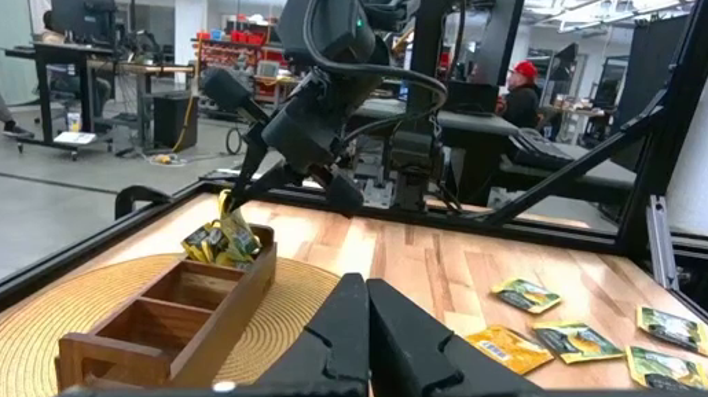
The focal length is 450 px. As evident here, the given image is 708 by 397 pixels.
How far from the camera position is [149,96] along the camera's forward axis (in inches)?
144.69

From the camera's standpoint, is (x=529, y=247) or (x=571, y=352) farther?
(x=529, y=247)

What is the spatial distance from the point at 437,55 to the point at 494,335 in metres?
0.39

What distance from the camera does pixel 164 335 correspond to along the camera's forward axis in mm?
348

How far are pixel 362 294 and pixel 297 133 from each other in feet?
1.05

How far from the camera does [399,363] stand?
0.238 feet

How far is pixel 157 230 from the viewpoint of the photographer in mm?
582

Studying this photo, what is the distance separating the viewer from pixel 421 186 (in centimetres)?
75.4

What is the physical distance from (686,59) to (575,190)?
0.24m

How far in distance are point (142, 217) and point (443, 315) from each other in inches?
16.17

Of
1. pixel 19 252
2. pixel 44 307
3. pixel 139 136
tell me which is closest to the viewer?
pixel 44 307

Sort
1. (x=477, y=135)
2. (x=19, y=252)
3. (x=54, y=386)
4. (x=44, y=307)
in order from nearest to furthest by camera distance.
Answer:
(x=54, y=386)
(x=44, y=307)
(x=477, y=135)
(x=19, y=252)

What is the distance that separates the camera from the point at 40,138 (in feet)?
11.57

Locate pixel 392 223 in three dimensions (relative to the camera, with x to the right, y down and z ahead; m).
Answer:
(0.060, 0.040, 0.708)

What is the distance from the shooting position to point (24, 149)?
11.185 feet

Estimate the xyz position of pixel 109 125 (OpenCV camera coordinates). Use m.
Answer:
(-2.101, -0.625, 3.717)

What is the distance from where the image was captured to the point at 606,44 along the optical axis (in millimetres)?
4052

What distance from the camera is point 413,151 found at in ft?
2.42

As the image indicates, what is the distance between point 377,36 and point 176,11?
4.69 metres

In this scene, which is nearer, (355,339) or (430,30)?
(355,339)

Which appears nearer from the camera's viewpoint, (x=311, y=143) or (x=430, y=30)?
(x=311, y=143)

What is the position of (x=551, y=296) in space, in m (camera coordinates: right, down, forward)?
(0.240, 0.119, 0.548)

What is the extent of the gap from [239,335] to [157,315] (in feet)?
0.26
